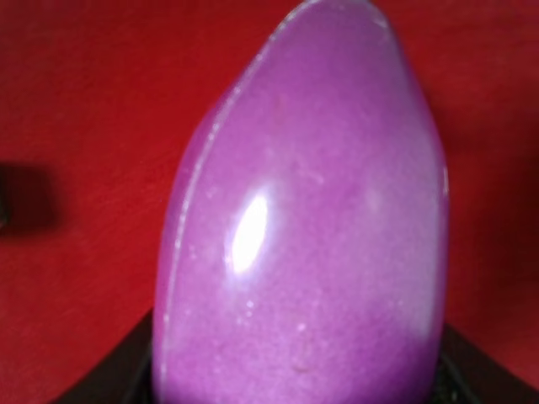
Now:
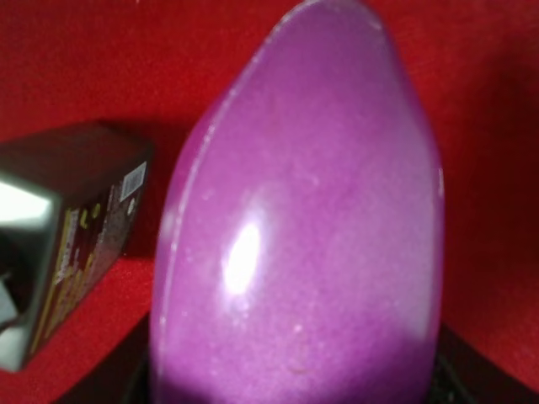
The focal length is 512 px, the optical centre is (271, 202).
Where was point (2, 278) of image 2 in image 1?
hidden
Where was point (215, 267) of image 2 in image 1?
moved
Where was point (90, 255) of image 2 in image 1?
hidden
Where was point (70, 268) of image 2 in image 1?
hidden
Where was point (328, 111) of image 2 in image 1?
moved
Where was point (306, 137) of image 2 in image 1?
moved
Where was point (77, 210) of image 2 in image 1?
hidden
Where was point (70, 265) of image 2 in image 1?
hidden
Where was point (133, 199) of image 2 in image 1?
hidden
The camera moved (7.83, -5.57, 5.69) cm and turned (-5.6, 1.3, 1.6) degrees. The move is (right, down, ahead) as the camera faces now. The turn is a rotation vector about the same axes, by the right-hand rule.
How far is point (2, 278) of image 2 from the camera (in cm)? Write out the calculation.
In image 1: hidden, so can't triangulate
Depth ≈ 13.1 cm
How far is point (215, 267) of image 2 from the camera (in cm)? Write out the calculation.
In image 1: it moved, so can't triangulate
Depth ≈ 7.1 cm
